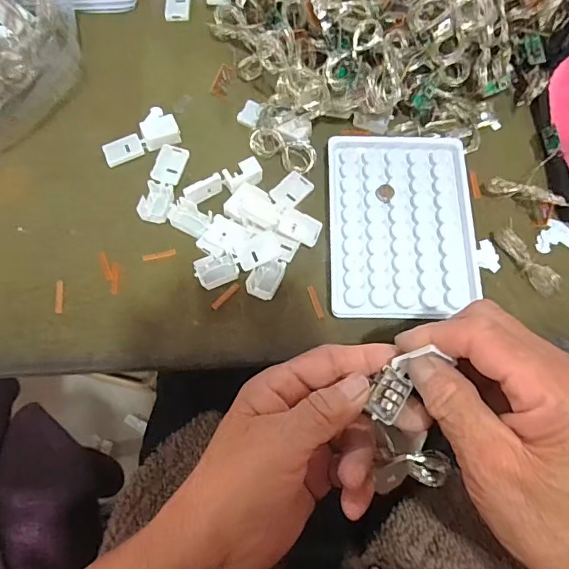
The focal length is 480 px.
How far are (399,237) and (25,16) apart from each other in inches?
11.87

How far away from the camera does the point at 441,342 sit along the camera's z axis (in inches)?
8.89

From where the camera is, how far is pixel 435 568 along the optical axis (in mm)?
310

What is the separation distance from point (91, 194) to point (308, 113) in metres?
0.162

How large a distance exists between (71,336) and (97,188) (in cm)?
10.5

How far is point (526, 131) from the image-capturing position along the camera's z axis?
14.10 inches

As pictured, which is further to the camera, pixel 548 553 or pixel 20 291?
pixel 20 291

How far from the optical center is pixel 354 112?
0.348m

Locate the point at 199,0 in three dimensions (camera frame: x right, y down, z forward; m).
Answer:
(-0.069, -0.230, 0.387)

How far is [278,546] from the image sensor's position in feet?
0.798

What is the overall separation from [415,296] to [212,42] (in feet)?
0.834

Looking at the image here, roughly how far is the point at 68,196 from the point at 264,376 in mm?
198

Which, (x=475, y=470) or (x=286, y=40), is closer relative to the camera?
(x=475, y=470)

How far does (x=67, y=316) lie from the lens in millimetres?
305

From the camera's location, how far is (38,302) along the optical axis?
30.6cm

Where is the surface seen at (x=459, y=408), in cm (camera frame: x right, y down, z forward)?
(7.9, 5.6, 21.6)

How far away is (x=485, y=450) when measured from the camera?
0.205m

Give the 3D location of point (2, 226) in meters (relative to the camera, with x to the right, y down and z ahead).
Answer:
(-0.192, -0.039, 0.325)

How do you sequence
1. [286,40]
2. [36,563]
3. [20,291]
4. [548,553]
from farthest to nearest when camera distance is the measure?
1. [36,563]
2. [286,40]
3. [20,291]
4. [548,553]

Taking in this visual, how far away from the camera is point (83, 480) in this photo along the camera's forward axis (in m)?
0.483

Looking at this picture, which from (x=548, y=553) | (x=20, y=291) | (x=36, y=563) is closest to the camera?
(x=548, y=553)

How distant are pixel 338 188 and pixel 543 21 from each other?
0.192 metres

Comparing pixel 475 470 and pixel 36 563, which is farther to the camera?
pixel 36 563
